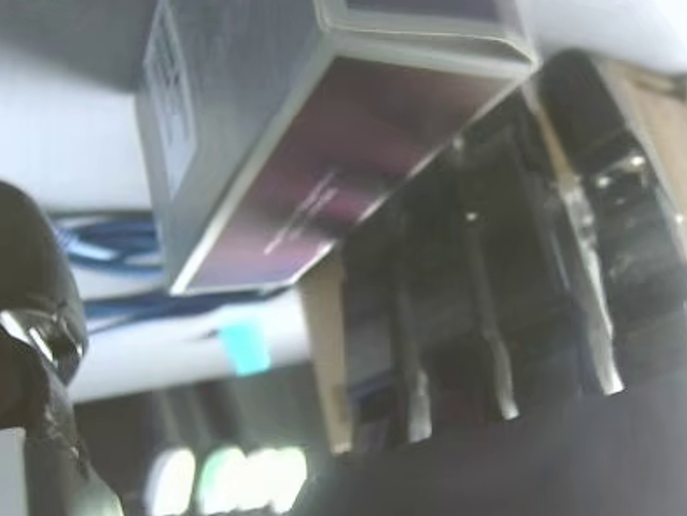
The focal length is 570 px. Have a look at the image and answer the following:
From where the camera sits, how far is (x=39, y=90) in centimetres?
18.7

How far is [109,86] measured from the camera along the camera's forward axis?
19.0 cm

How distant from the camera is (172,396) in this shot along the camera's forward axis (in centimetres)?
85.3

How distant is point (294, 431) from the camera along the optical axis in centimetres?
88.4

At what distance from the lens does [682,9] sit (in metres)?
0.195

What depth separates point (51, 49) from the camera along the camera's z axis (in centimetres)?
17.3

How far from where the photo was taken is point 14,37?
16.6 centimetres

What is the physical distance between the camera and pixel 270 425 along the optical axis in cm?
87.8
